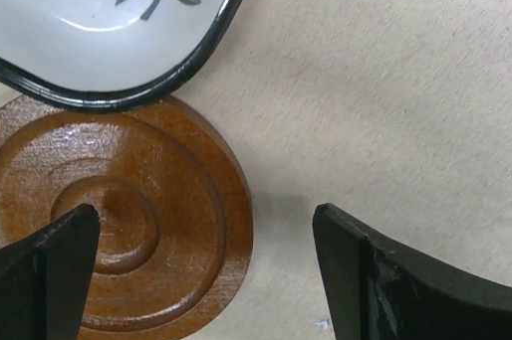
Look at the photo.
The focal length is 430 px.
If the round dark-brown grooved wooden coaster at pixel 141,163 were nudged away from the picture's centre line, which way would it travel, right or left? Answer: left
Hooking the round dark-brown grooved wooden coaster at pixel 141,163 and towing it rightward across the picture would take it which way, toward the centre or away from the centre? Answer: toward the centre
